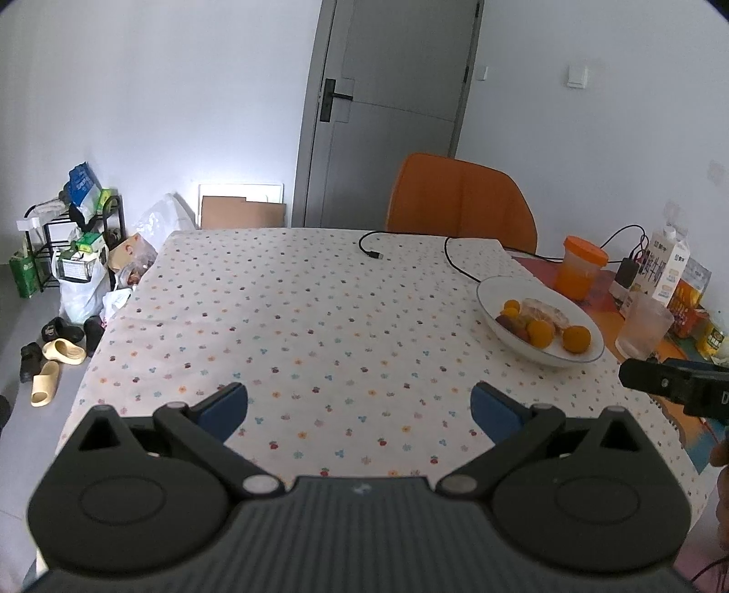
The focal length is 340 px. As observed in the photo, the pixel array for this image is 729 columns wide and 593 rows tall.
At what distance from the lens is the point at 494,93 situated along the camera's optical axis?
1386 mm

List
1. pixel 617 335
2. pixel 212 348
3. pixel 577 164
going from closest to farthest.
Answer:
pixel 212 348, pixel 617 335, pixel 577 164

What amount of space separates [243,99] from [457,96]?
3.832 feet

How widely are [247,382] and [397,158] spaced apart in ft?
5.662

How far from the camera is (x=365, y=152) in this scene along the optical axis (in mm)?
1692

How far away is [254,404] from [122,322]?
203 mm

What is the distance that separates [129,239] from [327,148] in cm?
115.4

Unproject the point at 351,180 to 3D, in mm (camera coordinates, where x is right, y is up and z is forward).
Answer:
(-53, 671, 1764)

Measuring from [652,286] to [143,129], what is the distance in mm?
2092

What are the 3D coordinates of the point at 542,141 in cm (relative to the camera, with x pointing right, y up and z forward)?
(75.1, 67.5, 114.1)

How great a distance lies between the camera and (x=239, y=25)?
117.1 cm

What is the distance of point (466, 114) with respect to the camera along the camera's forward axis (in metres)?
1.644

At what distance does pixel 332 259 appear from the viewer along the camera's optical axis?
541 millimetres

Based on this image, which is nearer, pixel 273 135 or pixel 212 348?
pixel 212 348

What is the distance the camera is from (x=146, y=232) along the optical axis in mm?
1405

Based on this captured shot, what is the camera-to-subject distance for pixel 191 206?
1.611 meters

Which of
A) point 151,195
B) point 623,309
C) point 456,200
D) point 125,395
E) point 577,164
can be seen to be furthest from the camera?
point 151,195

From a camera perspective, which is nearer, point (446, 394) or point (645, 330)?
point (446, 394)

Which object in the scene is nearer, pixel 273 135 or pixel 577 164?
pixel 577 164

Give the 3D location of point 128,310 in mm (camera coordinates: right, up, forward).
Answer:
(-286, -7, 347)

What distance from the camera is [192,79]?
126.4 centimetres

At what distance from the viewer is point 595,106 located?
2.747 ft

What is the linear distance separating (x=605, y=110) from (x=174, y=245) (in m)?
1.333
